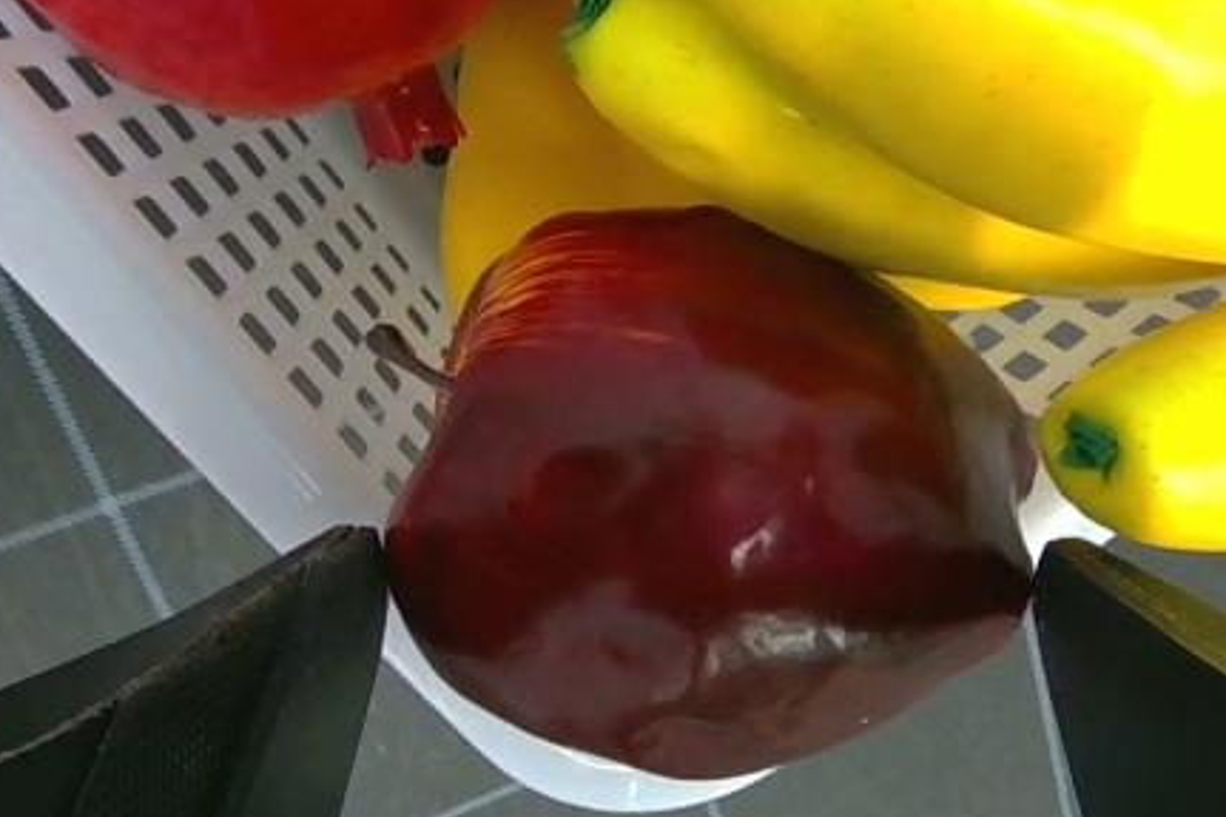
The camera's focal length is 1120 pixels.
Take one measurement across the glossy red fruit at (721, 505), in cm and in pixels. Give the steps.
Real span ≈ 7.3 cm
Edge pixels: (444, 408), (1021, 610)
Span in the image = √((1021 - 444)² + (610 - 408)²) = 611 px
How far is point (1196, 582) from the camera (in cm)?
34.1
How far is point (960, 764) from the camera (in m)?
0.334
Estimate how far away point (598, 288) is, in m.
0.129
